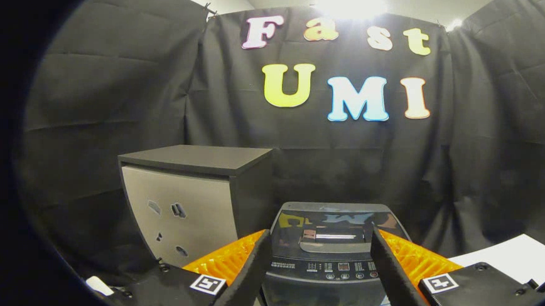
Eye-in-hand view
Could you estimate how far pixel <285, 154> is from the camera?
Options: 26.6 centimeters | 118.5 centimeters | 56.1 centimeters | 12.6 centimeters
118.5 centimeters
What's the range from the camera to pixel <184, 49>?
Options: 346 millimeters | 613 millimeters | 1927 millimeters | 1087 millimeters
1087 millimeters
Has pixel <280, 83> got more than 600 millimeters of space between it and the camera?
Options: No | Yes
Yes
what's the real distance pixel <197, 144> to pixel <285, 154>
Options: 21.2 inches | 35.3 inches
21.2 inches
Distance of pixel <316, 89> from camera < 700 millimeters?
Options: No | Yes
No
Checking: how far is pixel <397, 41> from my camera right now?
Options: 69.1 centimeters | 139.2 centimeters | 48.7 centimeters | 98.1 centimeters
98.1 centimeters
